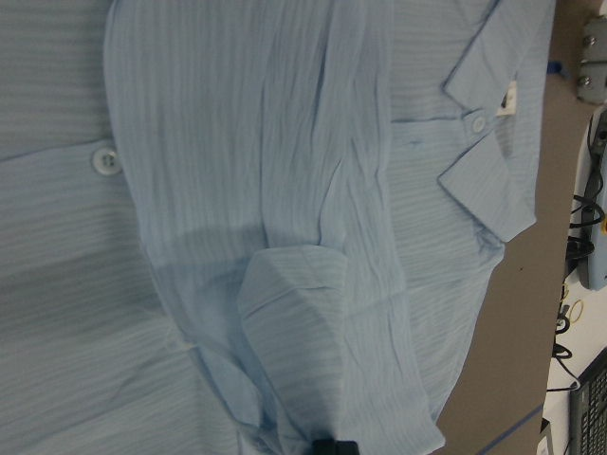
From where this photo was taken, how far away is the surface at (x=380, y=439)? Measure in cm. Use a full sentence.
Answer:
The camera sees the surface at (x=380, y=439) at a depth of 35.6 cm.
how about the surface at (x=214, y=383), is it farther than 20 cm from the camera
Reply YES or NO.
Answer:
YES.
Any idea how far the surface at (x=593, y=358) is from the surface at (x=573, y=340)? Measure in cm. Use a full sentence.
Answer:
From the surface at (x=593, y=358) to the surface at (x=573, y=340) it is 13.5 cm.
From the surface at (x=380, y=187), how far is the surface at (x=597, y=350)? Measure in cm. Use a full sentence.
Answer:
A string stretched from the surface at (x=380, y=187) to the surface at (x=597, y=350) would measure 84.4 cm.
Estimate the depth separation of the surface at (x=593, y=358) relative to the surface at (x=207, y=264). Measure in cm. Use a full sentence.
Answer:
The distance from the camera to the surface at (x=593, y=358) exceeds that to the surface at (x=207, y=264) by 65.0 cm.
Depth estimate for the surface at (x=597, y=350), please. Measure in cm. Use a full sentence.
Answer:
Judging by eye, the surface at (x=597, y=350) is 88.0 cm from the camera.
